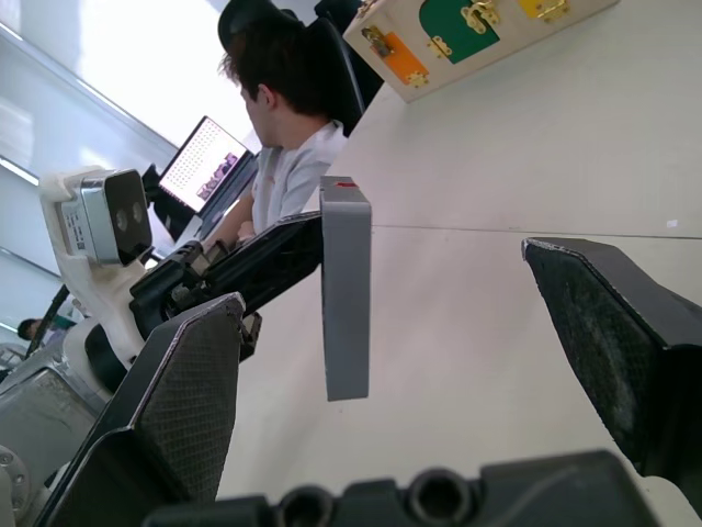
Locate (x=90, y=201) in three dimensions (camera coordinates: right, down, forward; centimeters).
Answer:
(-11.0, -2.5, 17.8)

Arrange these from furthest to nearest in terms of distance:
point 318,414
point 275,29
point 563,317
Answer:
point 275,29
point 318,414
point 563,317

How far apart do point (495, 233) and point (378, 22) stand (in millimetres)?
329

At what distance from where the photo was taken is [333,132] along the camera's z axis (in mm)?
913

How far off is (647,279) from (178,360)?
77mm

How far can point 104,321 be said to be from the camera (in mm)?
193

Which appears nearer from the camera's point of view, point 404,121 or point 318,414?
point 318,414

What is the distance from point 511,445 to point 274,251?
0.500 feet

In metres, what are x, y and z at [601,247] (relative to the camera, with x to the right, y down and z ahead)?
(0.045, -0.002, 0.077)

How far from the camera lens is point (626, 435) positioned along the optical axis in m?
0.07

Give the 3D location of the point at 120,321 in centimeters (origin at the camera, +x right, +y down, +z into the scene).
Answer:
(-10.5, 2.7, 19.3)

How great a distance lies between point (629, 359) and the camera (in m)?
0.07

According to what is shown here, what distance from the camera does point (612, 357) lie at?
69 mm

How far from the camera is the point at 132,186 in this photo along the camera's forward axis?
203mm

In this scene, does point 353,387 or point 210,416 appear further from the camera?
point 353,387

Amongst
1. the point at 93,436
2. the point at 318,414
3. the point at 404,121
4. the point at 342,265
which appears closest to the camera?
the point at 93,436

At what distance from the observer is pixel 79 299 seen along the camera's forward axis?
0.19m

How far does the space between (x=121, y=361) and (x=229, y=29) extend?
34.05 inches

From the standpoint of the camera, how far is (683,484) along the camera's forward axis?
6.3cm

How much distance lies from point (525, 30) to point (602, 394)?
0.46 m

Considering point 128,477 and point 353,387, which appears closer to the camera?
point 128,477

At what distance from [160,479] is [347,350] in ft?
0.33

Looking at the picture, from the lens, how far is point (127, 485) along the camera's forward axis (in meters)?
0.06
